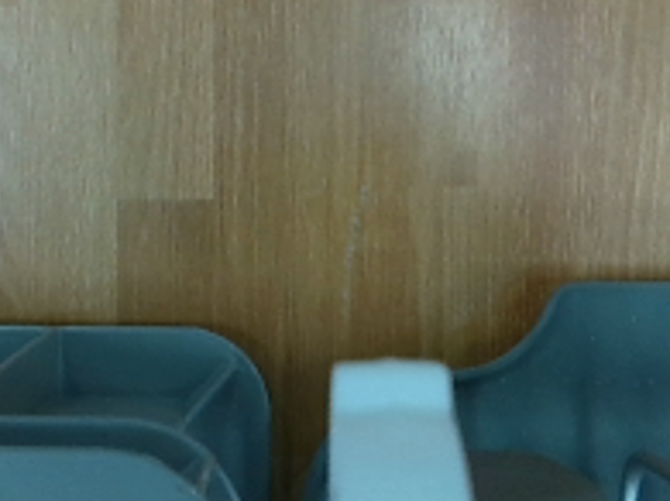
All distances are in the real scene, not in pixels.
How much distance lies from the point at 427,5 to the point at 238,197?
0.244ft

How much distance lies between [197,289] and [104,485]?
0.395 feet

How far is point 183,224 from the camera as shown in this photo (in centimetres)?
29.3

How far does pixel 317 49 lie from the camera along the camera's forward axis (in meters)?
0.29

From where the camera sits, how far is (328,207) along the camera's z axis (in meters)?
0.29

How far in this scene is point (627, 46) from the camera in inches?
11.38

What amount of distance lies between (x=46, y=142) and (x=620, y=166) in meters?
0.16

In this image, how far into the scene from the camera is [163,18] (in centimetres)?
28.7

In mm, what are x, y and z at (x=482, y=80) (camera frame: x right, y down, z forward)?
(41, -47, 290)

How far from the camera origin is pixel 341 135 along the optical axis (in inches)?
11.46

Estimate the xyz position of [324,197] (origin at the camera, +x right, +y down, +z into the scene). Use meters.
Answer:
(-0.003, -0.015, 0.293)

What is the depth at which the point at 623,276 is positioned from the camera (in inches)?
11.66

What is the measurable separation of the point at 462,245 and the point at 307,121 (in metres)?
0.06

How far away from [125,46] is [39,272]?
68 mm

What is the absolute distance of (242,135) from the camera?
0.29 metres

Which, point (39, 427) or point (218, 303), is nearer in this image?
point (39, 427)

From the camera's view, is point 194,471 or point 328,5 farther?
point 328,5

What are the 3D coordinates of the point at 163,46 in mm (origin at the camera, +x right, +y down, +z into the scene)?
(-48, -57, 288)

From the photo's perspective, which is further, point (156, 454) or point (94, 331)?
point (94, 331)

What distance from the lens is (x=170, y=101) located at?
0.29 meters

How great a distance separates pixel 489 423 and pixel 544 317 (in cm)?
3.2
